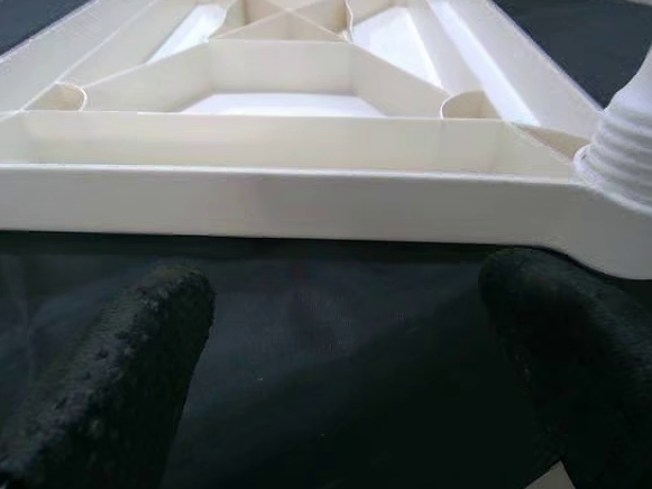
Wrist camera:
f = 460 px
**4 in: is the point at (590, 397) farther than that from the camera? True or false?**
false

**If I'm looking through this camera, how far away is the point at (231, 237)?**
approx. 18.9 cm

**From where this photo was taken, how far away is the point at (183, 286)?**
approx. 8.4 cm

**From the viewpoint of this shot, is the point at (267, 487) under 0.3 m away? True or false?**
true

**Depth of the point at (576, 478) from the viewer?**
approx. 7.0 cm

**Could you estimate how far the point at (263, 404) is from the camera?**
approx. 14.7 cm

